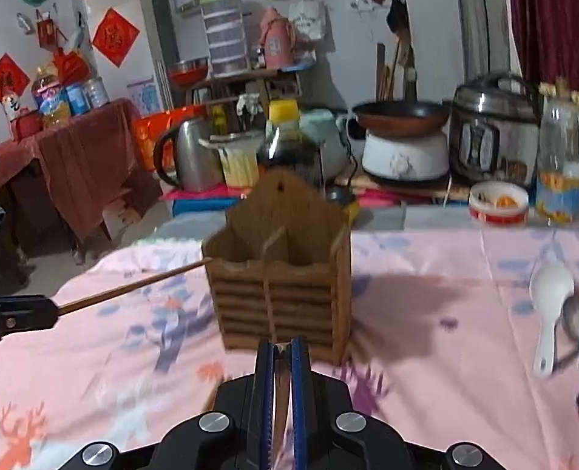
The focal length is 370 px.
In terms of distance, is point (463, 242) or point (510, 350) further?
point (463, 242)

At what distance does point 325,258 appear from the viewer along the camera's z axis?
0.400 metres

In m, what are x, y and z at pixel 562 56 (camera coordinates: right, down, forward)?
(0.640, -0.430, 0.628)

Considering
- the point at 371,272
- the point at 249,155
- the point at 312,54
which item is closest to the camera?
the point at 371,272

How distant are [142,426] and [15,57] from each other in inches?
115.03

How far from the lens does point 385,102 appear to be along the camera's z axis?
38.27 inches

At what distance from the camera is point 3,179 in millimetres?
1455

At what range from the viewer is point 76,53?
2353 mm

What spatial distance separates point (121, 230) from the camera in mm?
2072

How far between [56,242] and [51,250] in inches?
3.88

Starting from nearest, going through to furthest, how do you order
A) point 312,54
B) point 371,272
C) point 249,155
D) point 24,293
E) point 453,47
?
point 371,272 < point 249,155 < point 24,293 < point 453,47 < point 312,54

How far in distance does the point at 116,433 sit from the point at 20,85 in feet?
9.335

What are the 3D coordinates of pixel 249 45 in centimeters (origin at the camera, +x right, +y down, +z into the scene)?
(-24.0, -117.2, 209.3)

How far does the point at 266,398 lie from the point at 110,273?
2.174 feet

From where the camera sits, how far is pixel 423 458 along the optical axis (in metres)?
0.067

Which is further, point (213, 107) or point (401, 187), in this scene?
point (213, 107)

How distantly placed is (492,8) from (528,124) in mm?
1530

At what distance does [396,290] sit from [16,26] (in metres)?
3.085

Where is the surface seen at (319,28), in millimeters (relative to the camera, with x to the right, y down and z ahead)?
(188, -1278, 2052)

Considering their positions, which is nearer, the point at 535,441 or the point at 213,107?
the point at 535,441

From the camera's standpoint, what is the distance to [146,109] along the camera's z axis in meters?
2.315

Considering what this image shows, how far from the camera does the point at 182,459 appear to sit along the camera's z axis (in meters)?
0.061

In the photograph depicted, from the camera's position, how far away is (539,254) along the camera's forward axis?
0.501 meters
